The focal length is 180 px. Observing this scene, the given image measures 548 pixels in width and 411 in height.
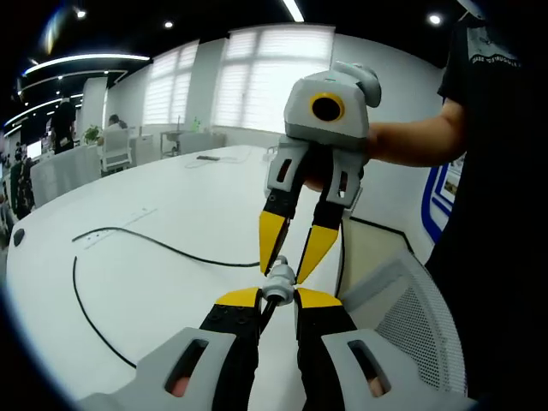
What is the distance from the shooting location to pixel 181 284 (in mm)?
294

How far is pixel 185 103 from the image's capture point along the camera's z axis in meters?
2.724

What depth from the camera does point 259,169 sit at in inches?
45.17

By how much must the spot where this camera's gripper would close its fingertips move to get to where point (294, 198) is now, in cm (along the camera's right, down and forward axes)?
(1.1, -6.6, 4.0)

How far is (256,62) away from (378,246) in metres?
3.060

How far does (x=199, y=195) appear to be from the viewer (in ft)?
2.153

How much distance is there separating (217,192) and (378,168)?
6.731 feet

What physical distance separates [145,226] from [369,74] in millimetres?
582

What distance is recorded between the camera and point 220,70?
2292 millimetres

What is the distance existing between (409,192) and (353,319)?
2.330m

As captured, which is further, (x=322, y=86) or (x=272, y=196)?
(x=272, y=196)

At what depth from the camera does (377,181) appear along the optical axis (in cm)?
208.4

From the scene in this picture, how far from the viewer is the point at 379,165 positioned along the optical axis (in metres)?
1.991

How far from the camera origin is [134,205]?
49.8 centimetres

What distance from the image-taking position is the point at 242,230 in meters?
0.499

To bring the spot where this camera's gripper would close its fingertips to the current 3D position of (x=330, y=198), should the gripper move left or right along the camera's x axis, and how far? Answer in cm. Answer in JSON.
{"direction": "right", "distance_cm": 4.2}

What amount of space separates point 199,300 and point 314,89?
34.6 cm

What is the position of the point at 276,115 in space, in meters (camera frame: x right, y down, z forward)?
(0.001, -1.282, 2.299)

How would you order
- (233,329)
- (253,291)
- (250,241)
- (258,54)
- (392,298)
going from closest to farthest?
(233,329), (253,291), (392,298), (250,241), (258,54)

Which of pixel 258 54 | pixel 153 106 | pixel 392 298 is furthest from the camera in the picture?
pixel 153 106

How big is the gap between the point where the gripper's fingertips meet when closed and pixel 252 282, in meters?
0.248

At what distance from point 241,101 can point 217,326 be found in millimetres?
2902

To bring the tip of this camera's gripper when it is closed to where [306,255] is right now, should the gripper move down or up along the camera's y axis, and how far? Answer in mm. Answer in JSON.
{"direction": "up", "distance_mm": 22}

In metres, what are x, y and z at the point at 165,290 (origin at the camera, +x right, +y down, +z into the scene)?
(-0.210, 0.158, 0.269)

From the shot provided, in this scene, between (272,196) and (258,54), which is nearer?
(272,196)

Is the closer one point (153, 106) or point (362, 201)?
point (362, 201)

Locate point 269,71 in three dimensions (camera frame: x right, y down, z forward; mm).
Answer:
(-110, -1957, 2081)
